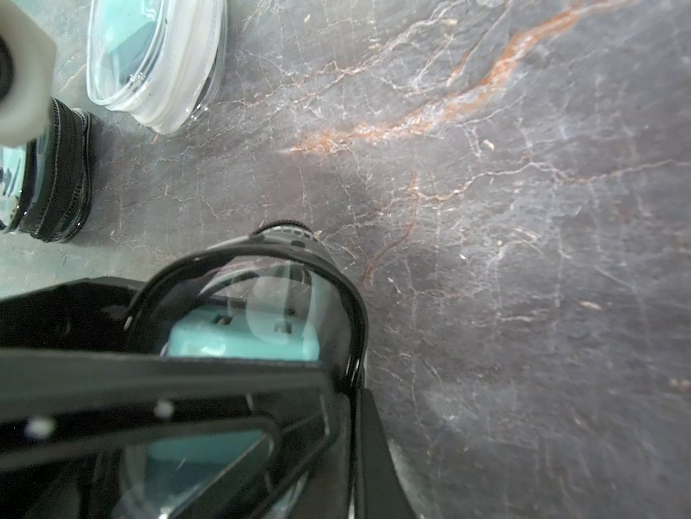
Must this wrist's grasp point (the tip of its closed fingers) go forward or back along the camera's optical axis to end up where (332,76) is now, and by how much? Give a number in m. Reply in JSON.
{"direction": "forward", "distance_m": 0.036}

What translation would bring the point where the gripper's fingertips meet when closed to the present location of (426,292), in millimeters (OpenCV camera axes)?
(28, -37, 8)

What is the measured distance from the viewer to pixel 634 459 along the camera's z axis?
77mm

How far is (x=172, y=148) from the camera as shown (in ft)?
0.590

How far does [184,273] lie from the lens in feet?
0.327

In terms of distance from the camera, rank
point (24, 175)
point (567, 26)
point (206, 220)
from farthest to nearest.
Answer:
point (24, 175), point (206, 220), point (567, 26)

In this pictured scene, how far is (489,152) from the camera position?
100 mm

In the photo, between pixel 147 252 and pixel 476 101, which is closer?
pixel 476 101

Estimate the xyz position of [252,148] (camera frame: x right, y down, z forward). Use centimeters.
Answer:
(-4.8, -5.4, 15.0)

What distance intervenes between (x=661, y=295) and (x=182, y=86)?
0.693 feet

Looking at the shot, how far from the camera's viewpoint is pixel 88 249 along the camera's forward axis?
0.685 ft

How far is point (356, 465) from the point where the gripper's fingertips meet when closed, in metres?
0.029

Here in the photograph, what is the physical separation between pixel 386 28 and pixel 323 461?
0.489ft

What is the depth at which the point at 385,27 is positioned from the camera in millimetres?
123

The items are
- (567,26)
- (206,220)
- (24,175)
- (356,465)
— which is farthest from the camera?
(24,175)

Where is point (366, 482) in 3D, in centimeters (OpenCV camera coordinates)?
(0.4, 4.4, 6.2)

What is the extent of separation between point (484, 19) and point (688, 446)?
0.444 ft

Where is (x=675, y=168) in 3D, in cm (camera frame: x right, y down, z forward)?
(9.1, -2.4, 7.9)

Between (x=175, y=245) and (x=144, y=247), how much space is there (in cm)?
2.9

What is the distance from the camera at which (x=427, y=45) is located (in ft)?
0.374

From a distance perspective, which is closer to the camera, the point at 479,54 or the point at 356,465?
the point at 356,465

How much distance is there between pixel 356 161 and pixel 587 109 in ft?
0.258

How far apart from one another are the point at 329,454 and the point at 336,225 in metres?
0.077

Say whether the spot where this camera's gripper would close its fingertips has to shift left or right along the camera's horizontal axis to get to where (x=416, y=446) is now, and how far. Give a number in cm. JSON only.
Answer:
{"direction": "right", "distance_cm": 2.3}

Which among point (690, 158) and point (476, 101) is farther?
point (476, 101)

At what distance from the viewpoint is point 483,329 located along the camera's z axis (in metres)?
0.095

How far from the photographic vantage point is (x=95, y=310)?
0.341 feet
